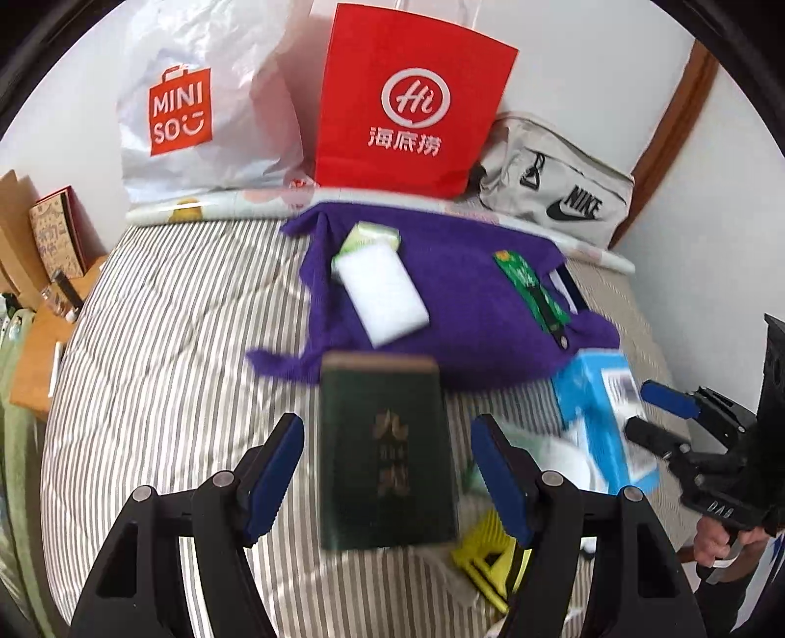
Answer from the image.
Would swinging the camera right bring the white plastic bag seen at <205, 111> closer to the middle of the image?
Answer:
No.
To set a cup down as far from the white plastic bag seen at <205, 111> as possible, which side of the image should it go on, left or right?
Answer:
Right.
